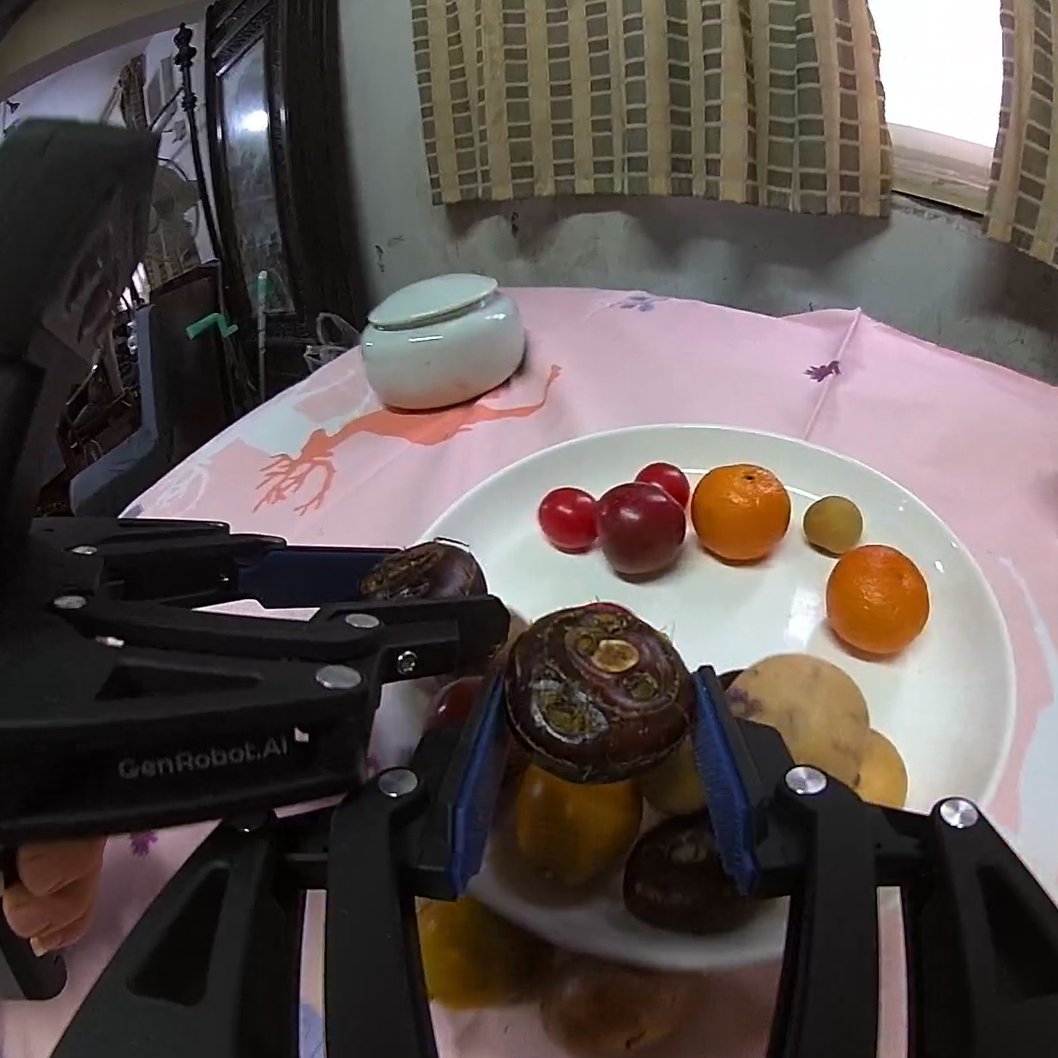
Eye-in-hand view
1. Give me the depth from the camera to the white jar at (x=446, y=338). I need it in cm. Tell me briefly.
The depth of the white jar at (x=446, y=338) is 35.6cm.
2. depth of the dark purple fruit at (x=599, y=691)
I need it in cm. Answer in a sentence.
From where the picture was taken, the dark purple fruit at (x=599, y=691) is about 10.4cm away.
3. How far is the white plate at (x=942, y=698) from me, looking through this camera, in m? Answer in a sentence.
The white plate at (x=942, y=698) lies at roughly 0.172m from the camera.
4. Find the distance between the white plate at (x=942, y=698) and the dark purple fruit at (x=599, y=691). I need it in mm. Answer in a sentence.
Measured point to point, the white plate at (x=942, y=698) and the dark purple fruit at (x=599, y=691) are 154mm apart.
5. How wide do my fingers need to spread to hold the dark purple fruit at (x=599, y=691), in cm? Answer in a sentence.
The width across the dark purple fruit at (x=599, y=691) works out to 3.9cm.
